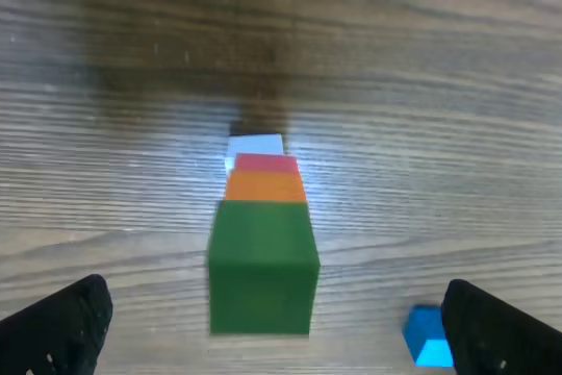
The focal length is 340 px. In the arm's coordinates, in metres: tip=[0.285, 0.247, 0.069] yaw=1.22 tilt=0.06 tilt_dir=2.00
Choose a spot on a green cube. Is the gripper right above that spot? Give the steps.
Green cube: at (262, 266)
Where the gripper would land: (275, 295)
Error right in the image: about -0.004 m
Error up in the image: about 0.020 m
Image right, in the arm's axes = (cos(yaw), sin(yaw)) = (cos(1.22), sin(1.22)) = (0.344, 0.939)
Image up, in the arm's axes = (-sin(yaw), cos(yaw)) = (-0.939, 0.344)
Move = error right * image right + error up * image up = -0.004 * (0.344, 0.939) + 0.020 * (-0.939, 0.344) = (-0.020, 0.003) m
New position = tip + move = (0.285, 0.247) + (-0.020, 0.003) = (0.265, 0.250) m
Distance to move = sqrt((-0.020)^2 + 0.003^2) = 0.02022 m
Lined up (within 0.02 m)? 0.02022 >= 0.02, so no
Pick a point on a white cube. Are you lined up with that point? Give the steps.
White cube: at (253, 145)
Where the gripper would land: (275, 295)
Error right in the image: about -0.009 m
Error up in the image: about 0.018 m
Image right, in the arm's axes = (cos(yaw), sin(yaw)) = (cos(1.22), sin(1.22)) = (0.344, 0.939)
Image up, in the arm's axes = (-sin(yaw), cos(yaw)) = (-0.939, 0.344)
Move = error right * image right + error up * image up = -0.009 * (0.344, 0.939) + 0.018 * (-0.939, 0.344) = (-0.020, -0.002) m
New position = tip + move = (0.285, 0.247) + (-0.020, -0.002) = (0.265, 0.245) m
Distance to move = sqrt((-0.020)^2 + (-0.002)^2) = 0.02010 m
Lined up (within 0.02 m)? 0.02010 >= 0.02, so no
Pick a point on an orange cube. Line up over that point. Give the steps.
Orange cube: at (265, 186)
Where the gripper would land: (275, 295)
Error right in the image: about -0.004 m
Error up in the image: about 0.024 m
Image right, in the arm's axes = (cos(yaw), sin(yaw)) = (cos(1.22), sin(1.22)) = (0.344, 0.939)
Image up, in the arm's axes = (-sin(yaw), cos(yaw)) = (-0.939, 0.344)
Move = error right * image right + error up * image up = -0.004 * (0.344, 0.939) + 0.024 * (-0.939, 0.344) = (-0.024, 0.004) m
New position = tip + move = (0.285, 0.247) + (-0.024, 0.004) = (0.261, 0.251) m
Distance to move = sqrt((-0.024)^2 + 0.004^2) = 0.024 m
Lined up already (within 0.02 m)? 0.024 >= 0.02, so no
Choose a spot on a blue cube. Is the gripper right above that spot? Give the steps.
Blue cube: at (424, 335)
Where the gripper would land: (275, 295)
Error right in the image: about 0.099 m
Error up in the image: about -0.103 m
Image right, in the arm's axes = (cos(yaw), sin(yaw)) = (cos(1.22), sin(1.22)) = (0.344, 0.939)
Image up, in the arm's axes = (-sin(yaw), cos(yaw)) = (-0.939, 0.344)
Move = error right * image right + error up * image up = 0.099 * (0.344, 0.939) + (-0.103) * (-0.939, 0.344) = (0.131, 0.058) m
New position = tip + move = (0.285, 0.247) + (0.131, 0.058) = (0.416, 0.305) m
Distance to move = sqrt(0.131^2 + 0.058^2) = 0.143 m
Lined up (within 0.02 m)? 0.143 >= 0.02, so no
